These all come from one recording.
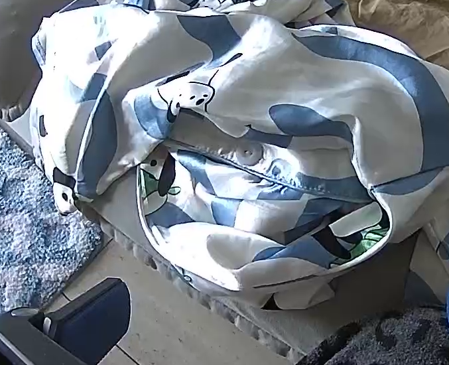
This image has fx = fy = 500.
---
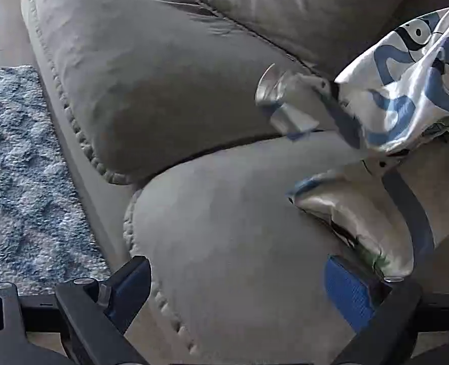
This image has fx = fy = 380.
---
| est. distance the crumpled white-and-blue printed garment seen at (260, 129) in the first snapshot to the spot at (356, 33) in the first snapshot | 4.0 inches. |
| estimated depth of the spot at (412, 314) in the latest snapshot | 3.0 inches. |
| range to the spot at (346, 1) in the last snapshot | 25.3 inches. |
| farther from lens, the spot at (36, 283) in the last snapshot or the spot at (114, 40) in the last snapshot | The spot at (36, 283) in the last snapshot. |
